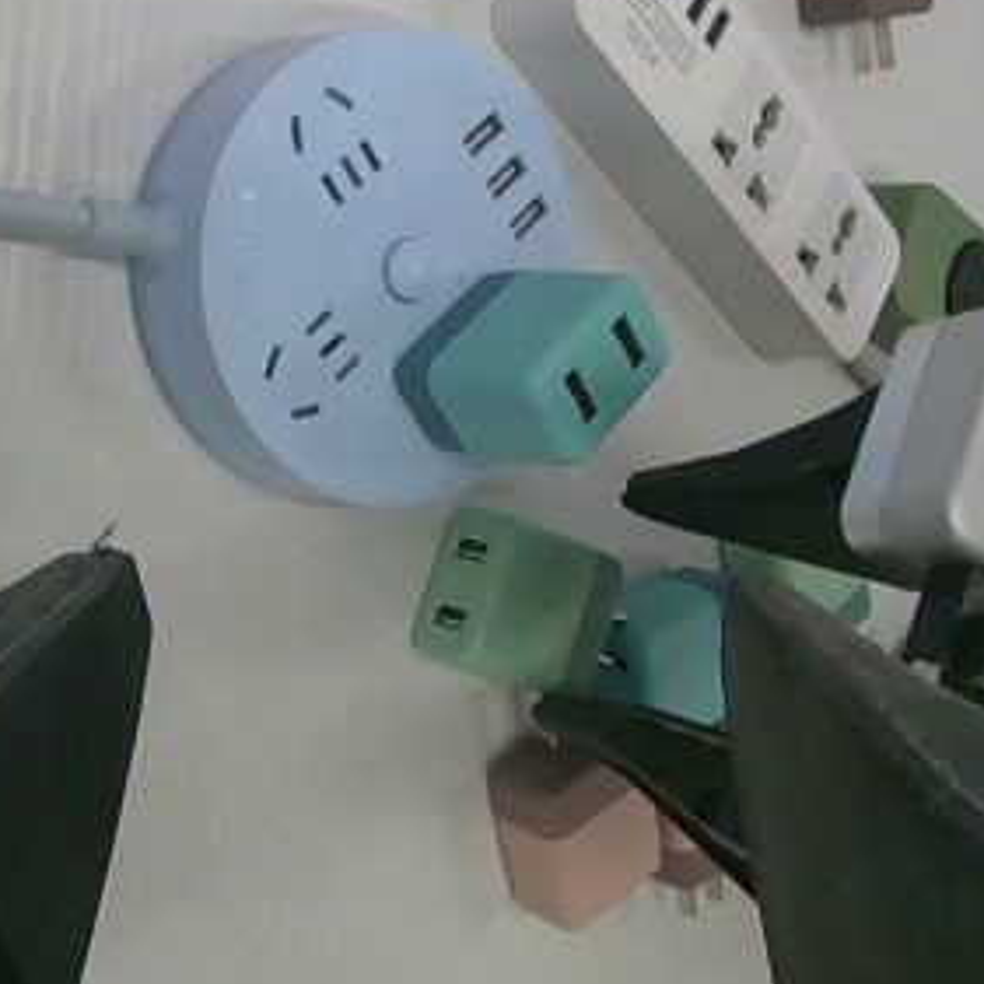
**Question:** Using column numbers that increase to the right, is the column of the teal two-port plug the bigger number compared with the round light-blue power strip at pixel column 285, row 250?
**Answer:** Yes.

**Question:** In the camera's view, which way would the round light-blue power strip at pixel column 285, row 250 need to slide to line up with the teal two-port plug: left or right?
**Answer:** Right.

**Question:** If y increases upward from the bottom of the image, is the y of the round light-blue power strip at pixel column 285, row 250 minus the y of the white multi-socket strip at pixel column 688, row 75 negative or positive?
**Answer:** Negative.

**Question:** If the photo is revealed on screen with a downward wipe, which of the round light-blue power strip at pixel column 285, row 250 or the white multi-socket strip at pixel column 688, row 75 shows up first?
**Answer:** The white multi-socket strip.

